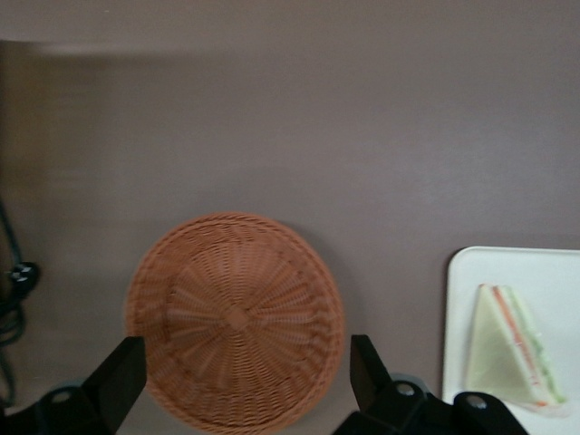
(1) Could you estimate how far the surface at (524, 82) is from the camera in centimeters?
Solution: about 46.5 centimeters
(2) For the log: distance between the surface at (352, 308) and the surface at (345, 179) in centimeters?
Solution: about 18.0 centimeters
(3) Estimate how far from the lens the surface at (352, 308) is. Give it in centimeters.
Solution: about 49.2 centimeters
